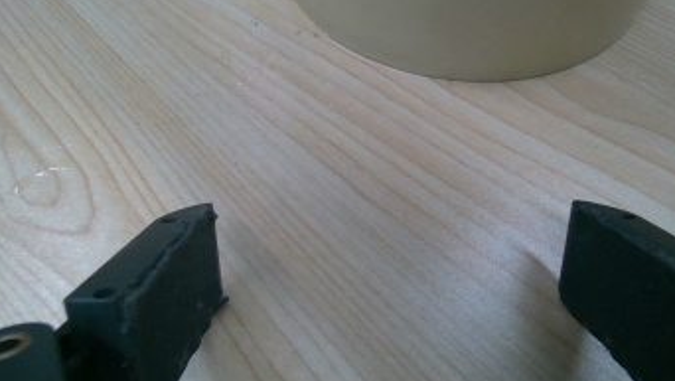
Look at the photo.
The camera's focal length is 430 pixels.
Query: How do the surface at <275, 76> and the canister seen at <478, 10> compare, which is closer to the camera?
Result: canister seen at <478, 10>
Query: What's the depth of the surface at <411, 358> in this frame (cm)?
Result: 9.4
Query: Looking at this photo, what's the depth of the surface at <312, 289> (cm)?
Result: 10.2
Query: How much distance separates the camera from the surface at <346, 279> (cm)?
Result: 10.3
